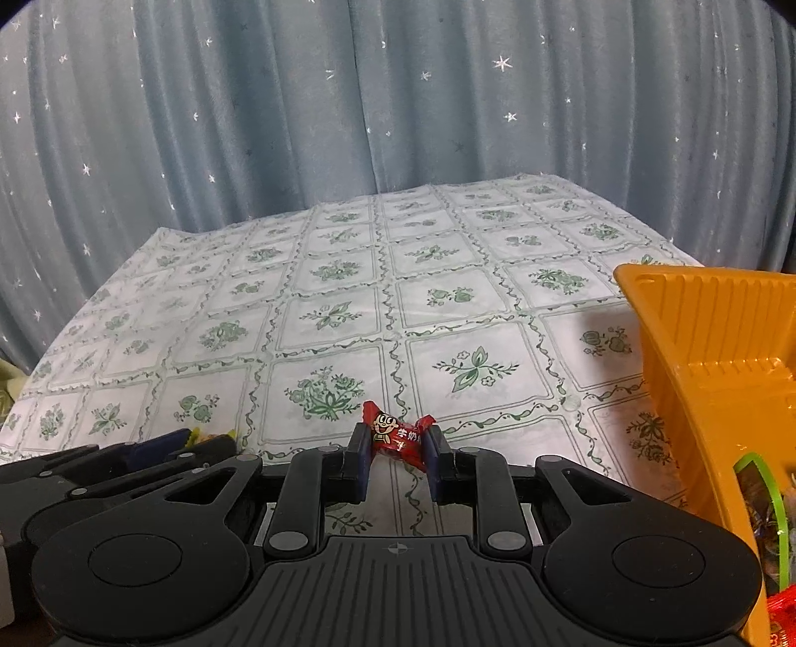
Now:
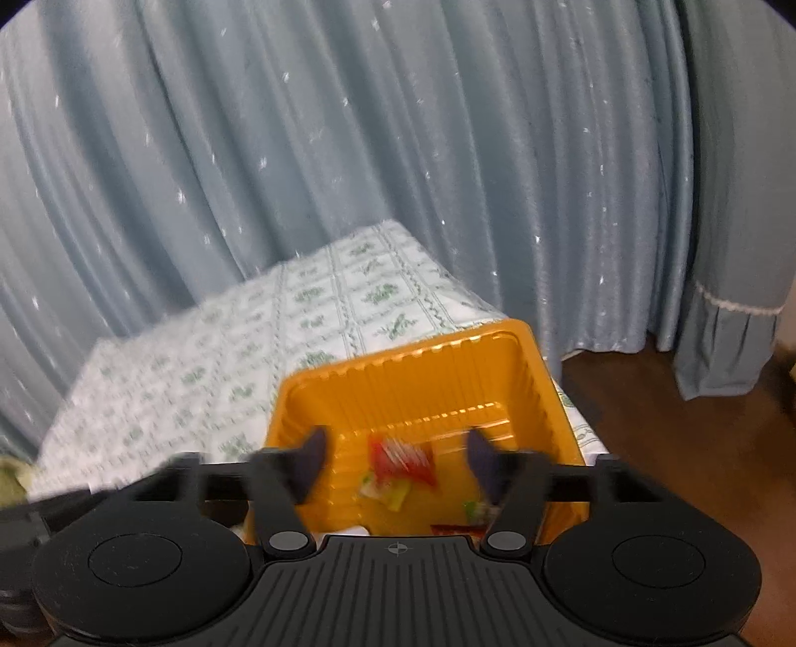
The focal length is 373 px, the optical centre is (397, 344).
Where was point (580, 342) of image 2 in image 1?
hidden
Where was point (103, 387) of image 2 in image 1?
[160, 277]
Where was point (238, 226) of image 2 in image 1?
[387, 129]
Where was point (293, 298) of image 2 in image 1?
[476, 214]
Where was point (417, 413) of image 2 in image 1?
[725, 353]
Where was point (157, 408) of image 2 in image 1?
[272, 303]
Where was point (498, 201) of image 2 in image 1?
[640, 193]
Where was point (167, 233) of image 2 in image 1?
[298, 111]
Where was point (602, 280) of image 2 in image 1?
hidden
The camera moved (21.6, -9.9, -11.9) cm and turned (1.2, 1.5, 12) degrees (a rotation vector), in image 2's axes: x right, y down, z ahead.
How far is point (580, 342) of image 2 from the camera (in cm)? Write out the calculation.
Same point in image 1: hidden, so can't triangulate
Depth ~ 123.5 cm
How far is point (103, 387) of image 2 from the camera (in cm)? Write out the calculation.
Same point in image 1: (160, 277)
Lens distortion: too large to triangulate
Depth ~ 56.7 cm
